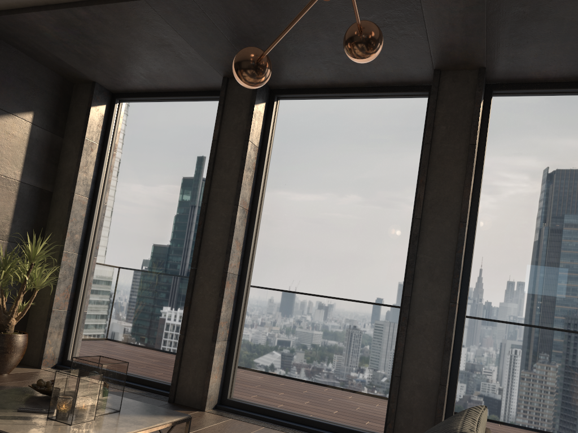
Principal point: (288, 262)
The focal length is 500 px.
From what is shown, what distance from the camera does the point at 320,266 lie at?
4362 mm

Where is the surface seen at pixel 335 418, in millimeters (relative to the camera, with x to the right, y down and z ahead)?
(386, 1300, 4135)

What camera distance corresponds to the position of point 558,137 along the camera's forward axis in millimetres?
3803

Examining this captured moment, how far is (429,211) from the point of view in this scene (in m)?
3.82

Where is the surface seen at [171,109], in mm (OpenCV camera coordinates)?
(-1219, -1588, 5186)

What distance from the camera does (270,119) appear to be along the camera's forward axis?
4696 millimetres

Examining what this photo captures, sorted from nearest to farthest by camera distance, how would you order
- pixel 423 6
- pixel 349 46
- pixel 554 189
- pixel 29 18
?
1. pixel 349 46
2. pixel 423 6
3. pixel 554 189
4. pixel 29 18

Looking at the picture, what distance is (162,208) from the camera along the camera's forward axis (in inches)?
199

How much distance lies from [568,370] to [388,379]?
130 cm

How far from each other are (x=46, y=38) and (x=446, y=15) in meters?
3.40

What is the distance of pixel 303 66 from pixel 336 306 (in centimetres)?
205

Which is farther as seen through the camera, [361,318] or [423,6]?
[361,318]

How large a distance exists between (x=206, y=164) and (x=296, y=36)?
1.64 m

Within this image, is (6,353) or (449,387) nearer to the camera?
(449,387)

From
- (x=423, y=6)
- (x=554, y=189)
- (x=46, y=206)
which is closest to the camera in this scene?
(x=423, y=6)

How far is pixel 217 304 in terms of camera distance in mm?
4342

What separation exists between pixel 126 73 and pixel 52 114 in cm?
95

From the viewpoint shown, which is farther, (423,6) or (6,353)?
(6,353)

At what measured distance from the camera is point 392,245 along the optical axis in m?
4.15

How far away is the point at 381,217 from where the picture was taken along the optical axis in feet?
13.9

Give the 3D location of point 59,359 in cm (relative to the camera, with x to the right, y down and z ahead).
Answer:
(-238, 102, 518)

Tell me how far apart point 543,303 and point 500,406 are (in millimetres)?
832

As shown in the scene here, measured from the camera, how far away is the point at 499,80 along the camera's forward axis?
3947 millimetres
